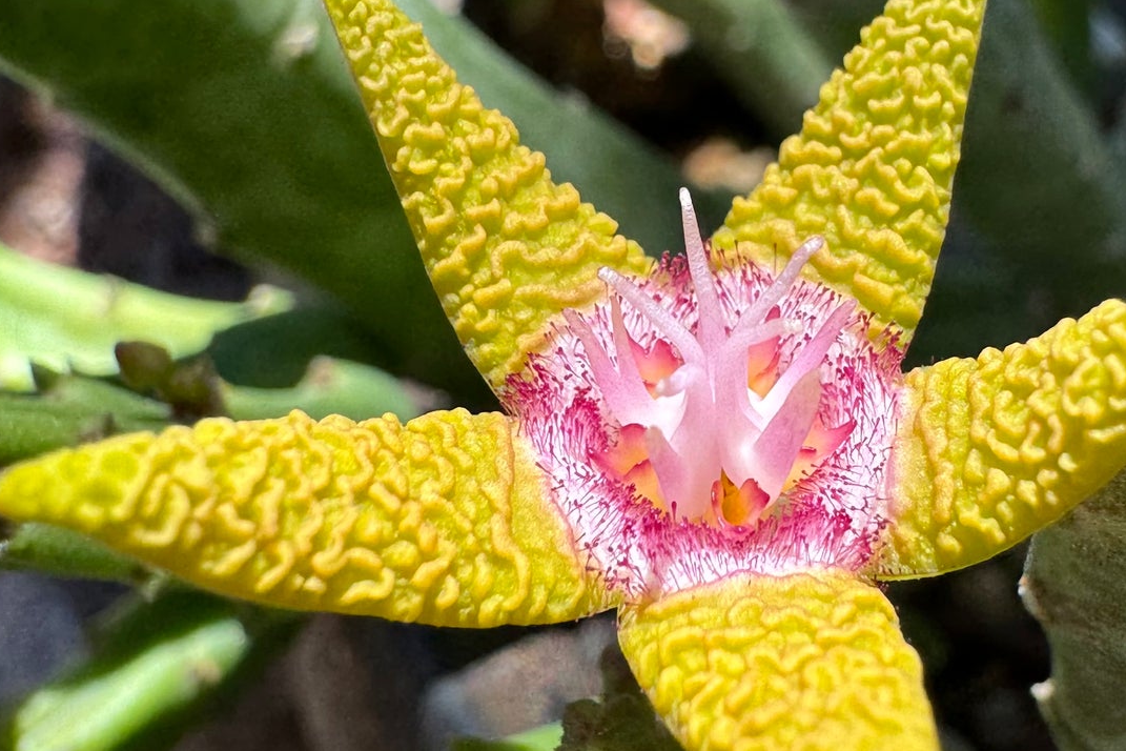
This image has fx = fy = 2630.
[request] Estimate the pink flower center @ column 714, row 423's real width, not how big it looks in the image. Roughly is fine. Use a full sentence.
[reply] Edge to edge, the pink flower center @ column 714, row 423 spans 1 centimetre.
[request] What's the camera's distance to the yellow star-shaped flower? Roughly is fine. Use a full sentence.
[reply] The camera is separated from the yellow star-shaped flower by 7 centimetres.
